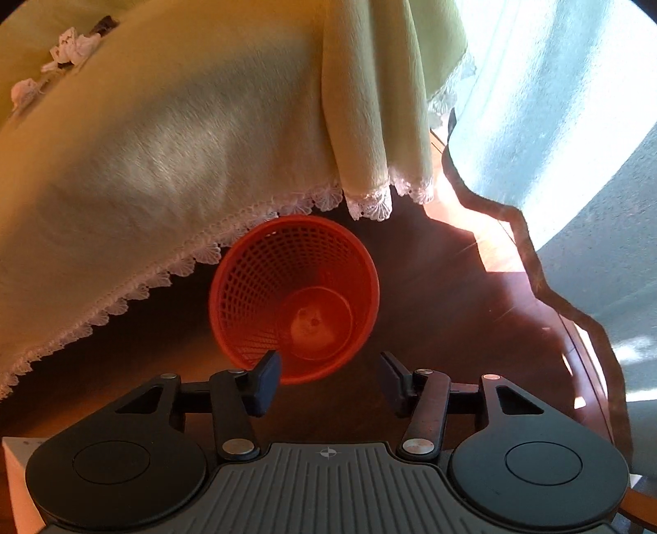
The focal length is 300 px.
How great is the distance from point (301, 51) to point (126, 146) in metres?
0.233

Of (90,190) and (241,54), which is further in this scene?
(90,190)

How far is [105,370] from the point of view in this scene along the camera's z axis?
0.506m

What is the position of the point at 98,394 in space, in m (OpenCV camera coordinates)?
(-0.489, 0.285, 0.491)

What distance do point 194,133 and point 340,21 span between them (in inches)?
8.12

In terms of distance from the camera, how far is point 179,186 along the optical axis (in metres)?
0.367

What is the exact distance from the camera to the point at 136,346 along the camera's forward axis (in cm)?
50.4

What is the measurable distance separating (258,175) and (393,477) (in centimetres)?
39.7

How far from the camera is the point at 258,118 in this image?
310 mm

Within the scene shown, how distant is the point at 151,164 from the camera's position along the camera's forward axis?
1.058ft

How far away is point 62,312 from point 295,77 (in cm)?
56.2

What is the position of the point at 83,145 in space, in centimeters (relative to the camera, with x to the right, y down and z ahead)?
(-28.8, -15.2, 25.8)

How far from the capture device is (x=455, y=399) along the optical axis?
0.075m

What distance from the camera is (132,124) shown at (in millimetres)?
264

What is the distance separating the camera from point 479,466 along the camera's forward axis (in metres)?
0.041

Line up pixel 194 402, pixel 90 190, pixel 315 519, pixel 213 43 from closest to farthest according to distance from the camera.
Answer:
pixel 315 519 → pixel 194 402 → pixel 213 43 → pixel 90 190

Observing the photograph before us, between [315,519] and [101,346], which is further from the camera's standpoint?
[101,346]
